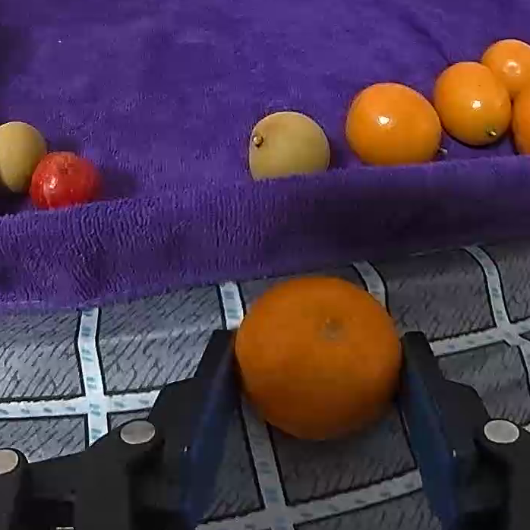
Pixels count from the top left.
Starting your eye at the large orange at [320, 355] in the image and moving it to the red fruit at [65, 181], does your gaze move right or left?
Left.
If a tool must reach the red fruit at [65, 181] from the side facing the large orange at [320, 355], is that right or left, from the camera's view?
Right.
